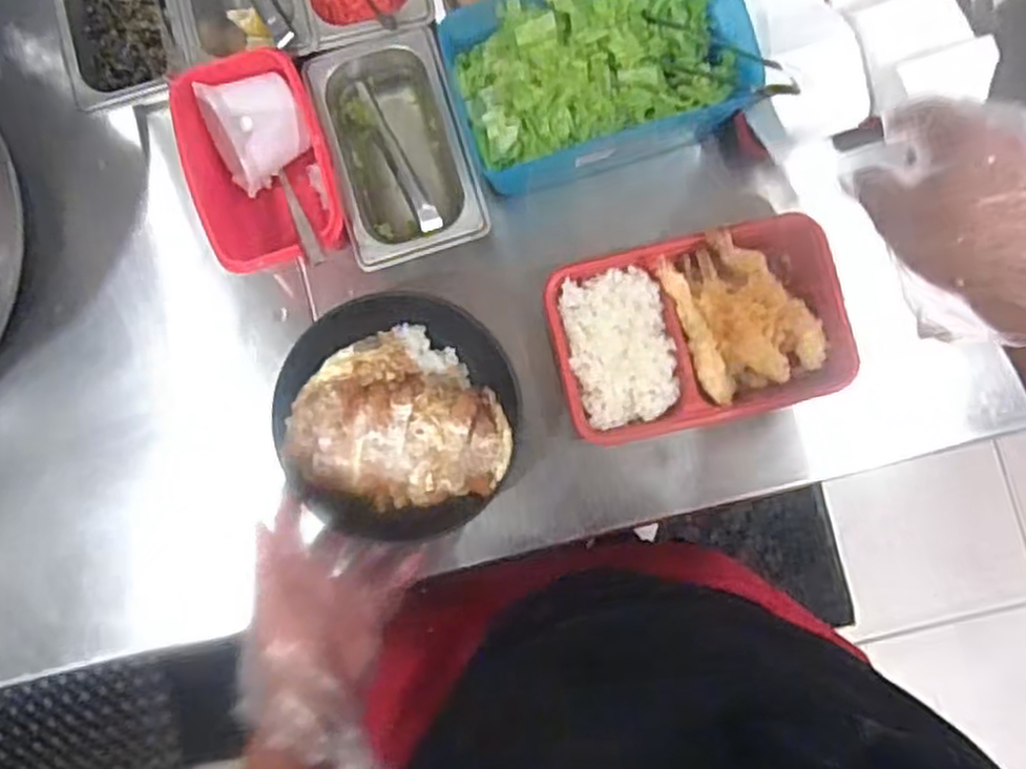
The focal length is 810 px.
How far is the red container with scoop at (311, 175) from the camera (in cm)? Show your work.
Edge pixels: (224, 57), (286, 265)
Real size ~ 17.1 cm
Size in pixels = sqrt((286 - 224)**2 + (265 - 57)**2) = 217 px
Depth = focal length * real size / size in pixels = 810 * 17.1 / 217 = 63.8 cm
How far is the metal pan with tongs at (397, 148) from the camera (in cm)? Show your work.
Edge pixels: (366, 40), (429, 254)
Real size ~ 17.5 cm
Size in pixels = sqrt((429 - 366)**2 + (254 - 40)**2) = 223 px
Depth = focal length * real size / size in pixels = 810 * 17.5 / 223 = 63.6 cm
